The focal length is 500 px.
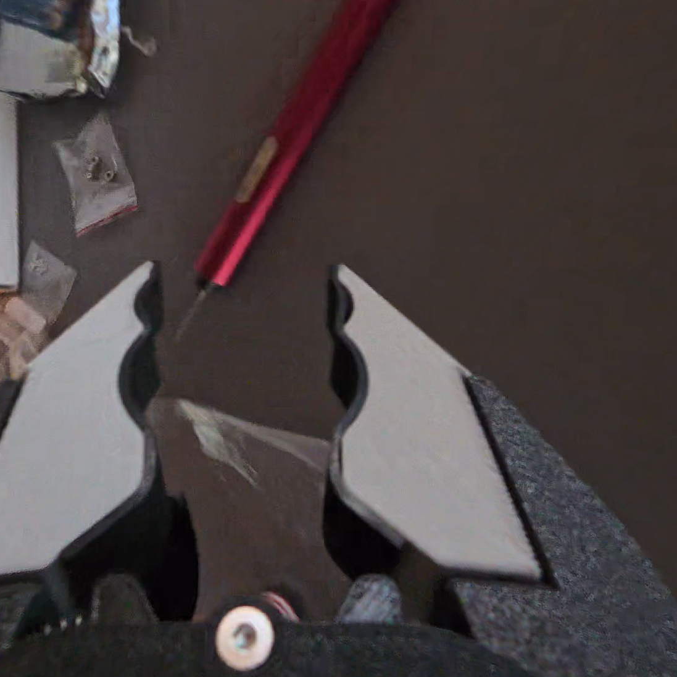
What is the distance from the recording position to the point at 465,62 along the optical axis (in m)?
0.21

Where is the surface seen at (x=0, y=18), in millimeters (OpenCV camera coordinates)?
(-195, -186, 248)

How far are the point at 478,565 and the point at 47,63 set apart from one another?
0.31 meters

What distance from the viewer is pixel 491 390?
3.80 inches

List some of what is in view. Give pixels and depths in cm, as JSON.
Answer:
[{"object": "red screwdriver", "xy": [307, 108], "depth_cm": 21.0}, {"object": "foil bag", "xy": [57, 24], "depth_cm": 23.4}, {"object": "dark table", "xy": [590, 172], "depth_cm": 20.0}]

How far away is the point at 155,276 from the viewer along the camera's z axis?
124 millimetres

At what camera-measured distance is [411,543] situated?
0.07 meters

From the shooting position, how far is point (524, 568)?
6.9cm

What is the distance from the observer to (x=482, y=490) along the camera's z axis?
7.8 centimetres

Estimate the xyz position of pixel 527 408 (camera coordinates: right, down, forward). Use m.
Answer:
(0.068, 0.025, 0.205)

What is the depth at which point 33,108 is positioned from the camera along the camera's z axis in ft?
0.87

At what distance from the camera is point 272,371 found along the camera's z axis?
0.754 ft
